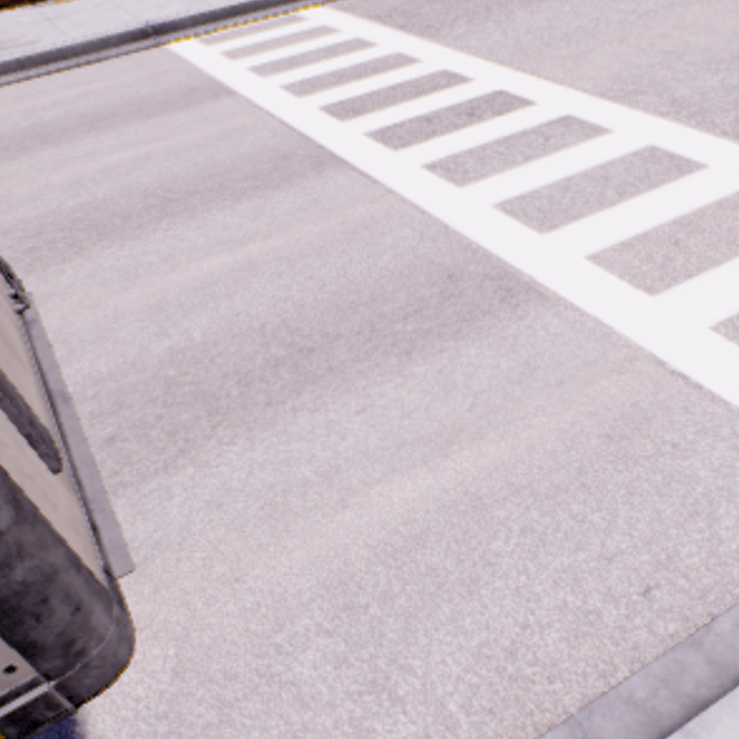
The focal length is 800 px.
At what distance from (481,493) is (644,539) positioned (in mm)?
948

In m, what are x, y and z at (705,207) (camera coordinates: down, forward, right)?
(-1.35, 6.50, 2.82)

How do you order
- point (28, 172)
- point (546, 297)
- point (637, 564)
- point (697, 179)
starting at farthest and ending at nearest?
point (28, 172) → point (697, 179) → point (546, 297) → point (637, 564)

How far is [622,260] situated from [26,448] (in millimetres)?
4874

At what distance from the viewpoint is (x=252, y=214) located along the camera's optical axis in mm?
8307

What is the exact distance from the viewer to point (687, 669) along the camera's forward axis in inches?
119

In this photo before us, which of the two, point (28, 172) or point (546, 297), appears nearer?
point (546, 297)

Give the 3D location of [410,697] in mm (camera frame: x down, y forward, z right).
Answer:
(1427, 3379, 187)

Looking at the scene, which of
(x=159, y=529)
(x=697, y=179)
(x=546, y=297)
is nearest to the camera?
(x=159, y=529)

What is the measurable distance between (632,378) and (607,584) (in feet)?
5.47

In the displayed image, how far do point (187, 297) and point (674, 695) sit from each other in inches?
206

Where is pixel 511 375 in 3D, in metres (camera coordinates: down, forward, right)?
(0.05, 5.16, 0.94)

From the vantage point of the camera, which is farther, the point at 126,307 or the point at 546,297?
the point at 126,307

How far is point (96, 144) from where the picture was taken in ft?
36.7

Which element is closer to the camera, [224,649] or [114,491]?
[224,649]

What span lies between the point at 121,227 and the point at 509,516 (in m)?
5.87

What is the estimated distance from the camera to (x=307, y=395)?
5.50m

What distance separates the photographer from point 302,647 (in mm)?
3769

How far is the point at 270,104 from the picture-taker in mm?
11318

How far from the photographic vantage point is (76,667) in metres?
1.97

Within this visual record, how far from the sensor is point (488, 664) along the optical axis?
3.41 meters

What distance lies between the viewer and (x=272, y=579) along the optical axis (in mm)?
4186

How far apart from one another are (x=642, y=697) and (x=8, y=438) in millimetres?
2409
